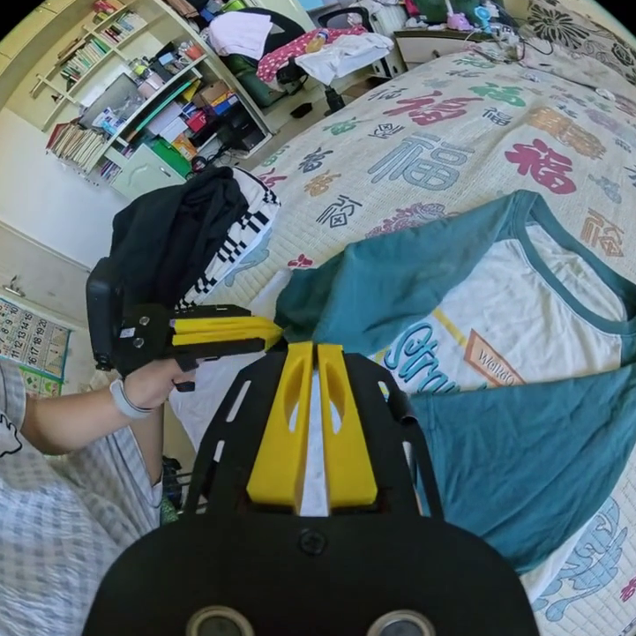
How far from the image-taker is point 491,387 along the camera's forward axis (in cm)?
19.1

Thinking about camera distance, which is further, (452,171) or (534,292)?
(452,171)

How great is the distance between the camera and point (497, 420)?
174 mm

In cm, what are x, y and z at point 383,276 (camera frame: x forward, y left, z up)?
(26.4, -7.1, 4.6)

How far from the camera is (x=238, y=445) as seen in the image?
6.6 cm

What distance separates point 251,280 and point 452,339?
30.1 cm

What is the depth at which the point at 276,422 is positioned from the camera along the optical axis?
7.5 centimetres

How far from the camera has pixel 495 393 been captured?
0.606 ft

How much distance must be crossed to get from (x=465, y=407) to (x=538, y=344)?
0.10 m

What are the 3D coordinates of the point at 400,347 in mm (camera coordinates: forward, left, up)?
(245, -85, -29)

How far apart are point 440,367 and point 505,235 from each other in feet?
0.59

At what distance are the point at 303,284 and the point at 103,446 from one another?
1.349 feet

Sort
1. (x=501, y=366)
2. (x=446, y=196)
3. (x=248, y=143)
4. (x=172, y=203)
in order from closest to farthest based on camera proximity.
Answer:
(x=501, y=366) → (x=446, y=196) → (x=172, y=203) → (x=248, y=143)

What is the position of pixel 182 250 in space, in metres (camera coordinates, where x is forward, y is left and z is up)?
(0.368, 0.222, 0.115)

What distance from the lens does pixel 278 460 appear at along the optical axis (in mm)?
62

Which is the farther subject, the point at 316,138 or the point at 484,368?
the point at 316,138

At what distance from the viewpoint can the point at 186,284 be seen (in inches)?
16.09

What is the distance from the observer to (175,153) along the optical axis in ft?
4.93

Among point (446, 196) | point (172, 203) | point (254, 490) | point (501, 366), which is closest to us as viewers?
point (254, 490)

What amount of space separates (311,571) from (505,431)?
0.727ft

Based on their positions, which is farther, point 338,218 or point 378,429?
point 338,218

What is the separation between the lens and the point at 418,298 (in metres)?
0.24

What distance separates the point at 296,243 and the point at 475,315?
0.875 ft
